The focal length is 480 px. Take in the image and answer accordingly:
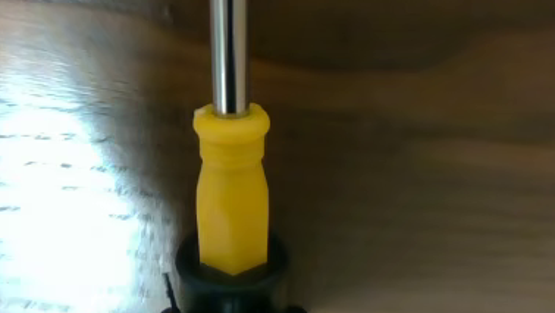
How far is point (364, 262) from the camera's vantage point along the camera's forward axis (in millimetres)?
101

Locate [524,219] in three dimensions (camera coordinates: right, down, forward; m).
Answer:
(0.050, 0.013, 0.101)

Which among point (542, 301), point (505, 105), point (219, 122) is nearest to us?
point (219, 122)

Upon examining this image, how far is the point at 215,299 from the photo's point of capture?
0.07 metres

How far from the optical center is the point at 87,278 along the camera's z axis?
0.09 metres

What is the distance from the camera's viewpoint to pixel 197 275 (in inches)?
2.90

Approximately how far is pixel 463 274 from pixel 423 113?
1.58 inches

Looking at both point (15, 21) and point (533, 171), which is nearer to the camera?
point (15, 21)

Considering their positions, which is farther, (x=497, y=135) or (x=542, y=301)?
(x=542, y=301)

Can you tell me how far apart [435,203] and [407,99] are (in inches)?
0.92

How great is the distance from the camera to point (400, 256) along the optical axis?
0.333ft

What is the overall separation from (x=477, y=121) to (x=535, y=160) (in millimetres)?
16

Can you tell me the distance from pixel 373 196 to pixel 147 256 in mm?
46

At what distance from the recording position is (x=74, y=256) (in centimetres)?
9.1

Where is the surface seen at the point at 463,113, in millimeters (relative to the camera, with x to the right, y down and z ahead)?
(33, -7, 89)

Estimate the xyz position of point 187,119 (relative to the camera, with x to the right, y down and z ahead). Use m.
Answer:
(-0.016, -0.006, 0.082)

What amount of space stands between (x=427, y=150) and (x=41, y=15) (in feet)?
0.23

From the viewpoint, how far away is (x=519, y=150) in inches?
3.68

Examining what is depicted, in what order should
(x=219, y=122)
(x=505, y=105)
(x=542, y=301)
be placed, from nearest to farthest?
1. (x=219, y=122)
2. (x=505, y=105)
3. (x=542, y=301)

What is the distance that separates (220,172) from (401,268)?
52mm

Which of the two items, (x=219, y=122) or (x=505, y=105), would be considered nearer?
(x=219, y=122)

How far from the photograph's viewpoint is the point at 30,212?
86 mm

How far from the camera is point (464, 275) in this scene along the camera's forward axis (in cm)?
10.6
